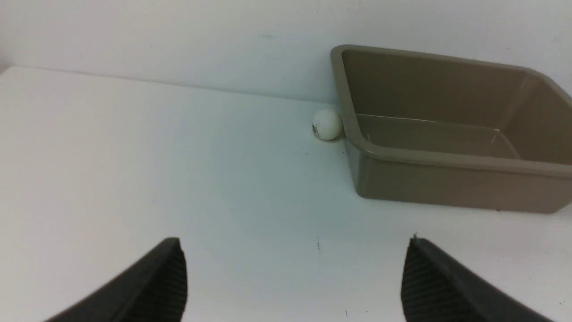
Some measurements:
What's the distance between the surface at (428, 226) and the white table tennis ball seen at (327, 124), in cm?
Approximately 17.1 centimeters.
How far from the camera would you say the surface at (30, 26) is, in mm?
Approximately 514 millimeters.
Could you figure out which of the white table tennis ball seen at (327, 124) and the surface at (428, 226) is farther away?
The white table tennis ball seen at (327, 124).
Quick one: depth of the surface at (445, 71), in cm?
Approximately 55.3 centimeters.
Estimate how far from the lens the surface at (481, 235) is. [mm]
Approximately 441 millimeters.
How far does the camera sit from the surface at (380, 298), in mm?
Approximately 365 millimeters.
